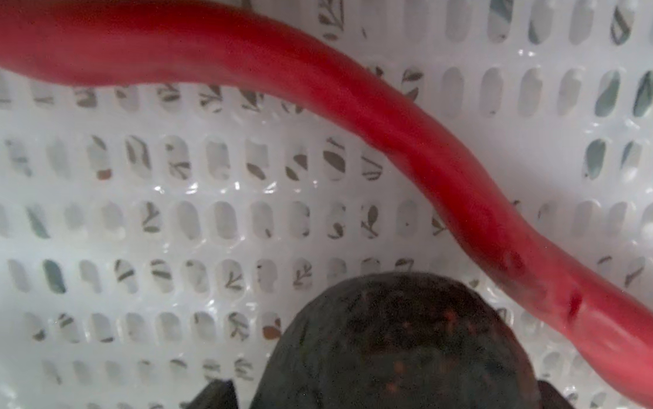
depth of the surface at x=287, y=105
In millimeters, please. It's about 97 mm away.
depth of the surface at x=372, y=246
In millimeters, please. It's about 109 mm away.
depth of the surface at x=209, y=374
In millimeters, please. It's about 131 mm away.
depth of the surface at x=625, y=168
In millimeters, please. It's about 94 mm away.
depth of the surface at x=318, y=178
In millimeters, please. It's about 103 mm away.
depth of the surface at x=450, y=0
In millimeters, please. It's about 83 mm away.
